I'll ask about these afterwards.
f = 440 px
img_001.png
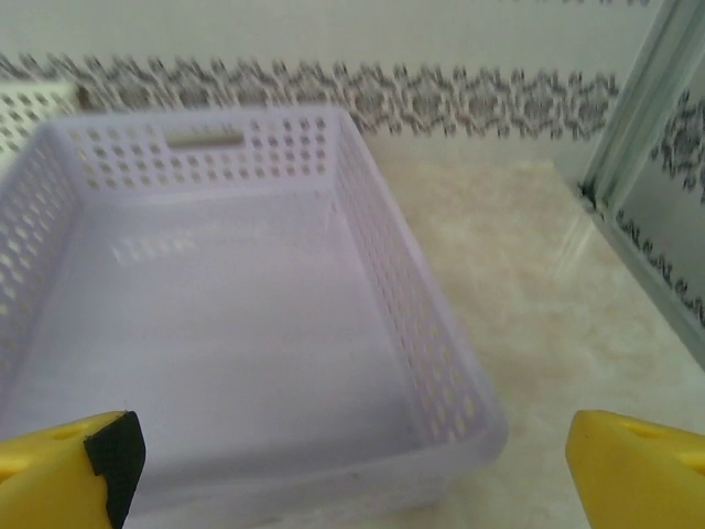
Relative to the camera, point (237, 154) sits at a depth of 400 mm.
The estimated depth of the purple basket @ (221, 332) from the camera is 298 mm.
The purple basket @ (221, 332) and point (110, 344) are 72 mm apart.
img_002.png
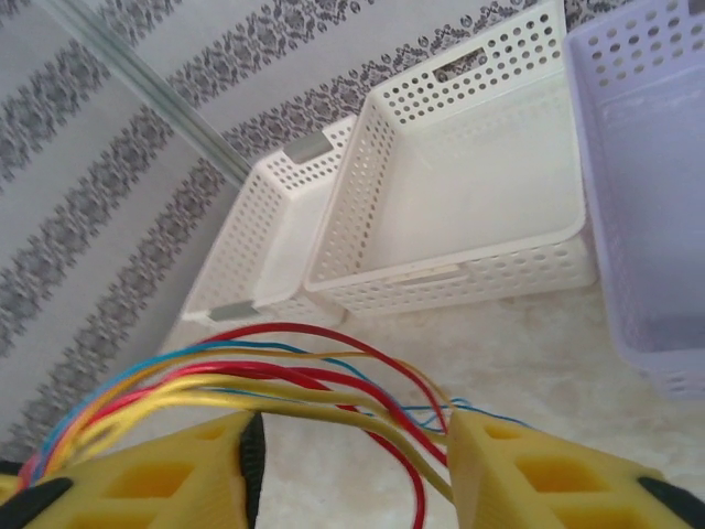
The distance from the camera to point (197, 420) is 539 mm.
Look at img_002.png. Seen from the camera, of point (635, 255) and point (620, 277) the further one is point (635, 255).
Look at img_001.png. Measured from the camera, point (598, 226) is 443 mm away.
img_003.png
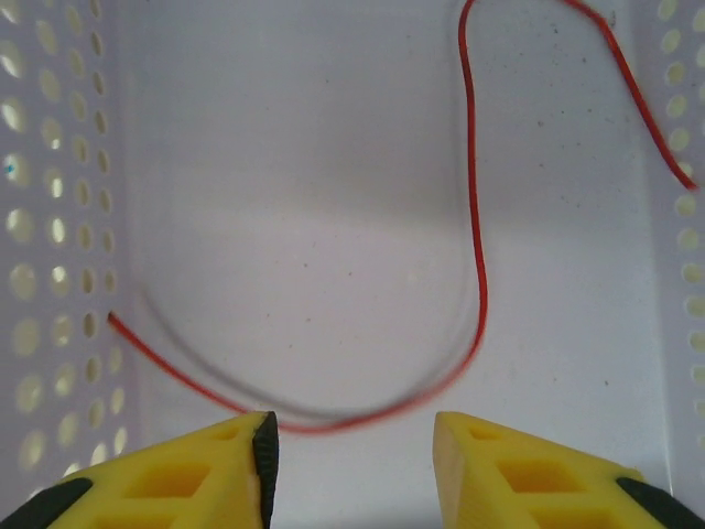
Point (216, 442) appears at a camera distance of 76 mm.
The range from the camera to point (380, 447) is 187 mm.
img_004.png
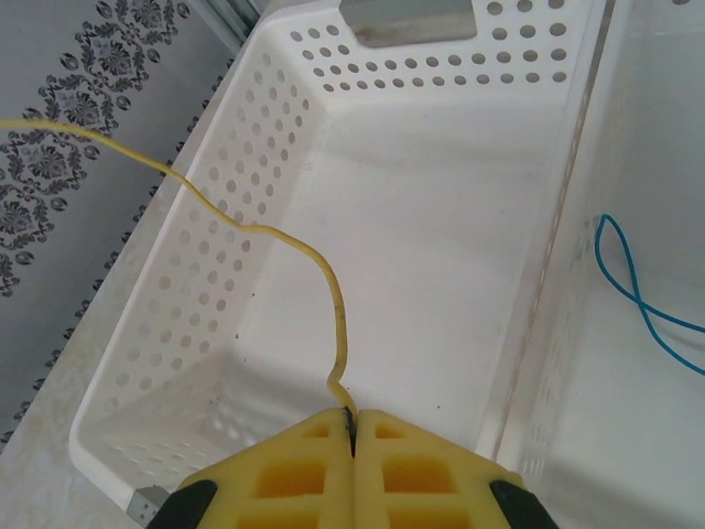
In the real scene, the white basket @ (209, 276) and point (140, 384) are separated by 77 mm, point to point.
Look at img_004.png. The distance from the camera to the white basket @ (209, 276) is 284 mm.
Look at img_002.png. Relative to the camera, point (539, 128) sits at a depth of 471 mm.
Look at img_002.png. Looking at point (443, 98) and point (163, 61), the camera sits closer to point (443, 98).
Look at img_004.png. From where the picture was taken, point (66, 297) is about 450 mm away.
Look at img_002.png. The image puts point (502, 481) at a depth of 63 mm.
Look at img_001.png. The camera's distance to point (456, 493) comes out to 228 mm.
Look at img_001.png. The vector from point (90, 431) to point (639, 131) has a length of 531 mm.
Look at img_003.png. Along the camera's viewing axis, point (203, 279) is 180 mm out.
